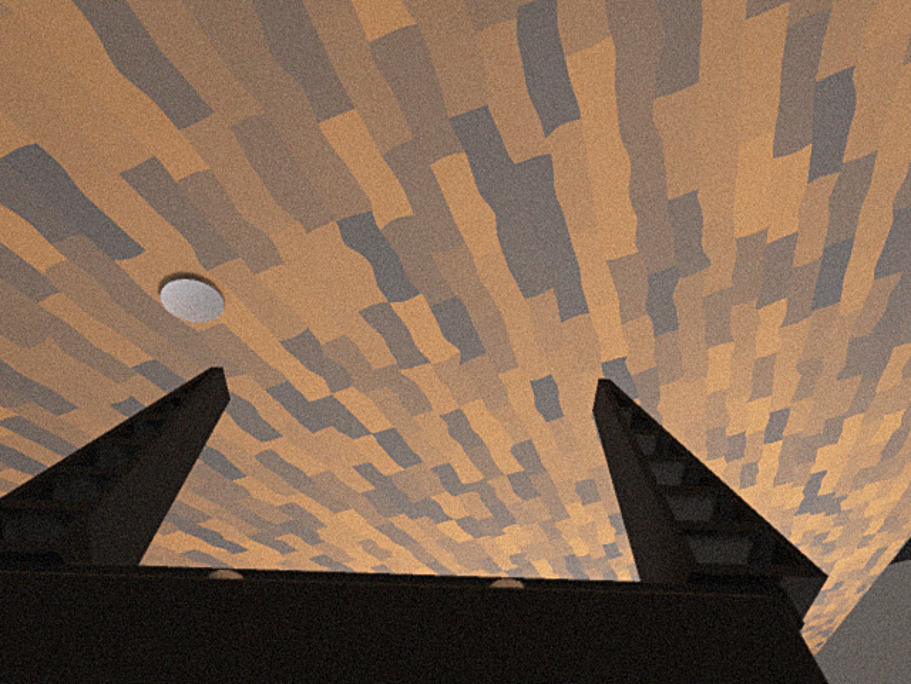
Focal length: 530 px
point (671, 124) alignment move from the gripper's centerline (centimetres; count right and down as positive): (7.9, -4.3)
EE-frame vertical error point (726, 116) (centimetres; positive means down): -4.6
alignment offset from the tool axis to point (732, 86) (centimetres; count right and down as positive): (9.5, -5.5)
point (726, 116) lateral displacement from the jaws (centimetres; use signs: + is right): 9.7
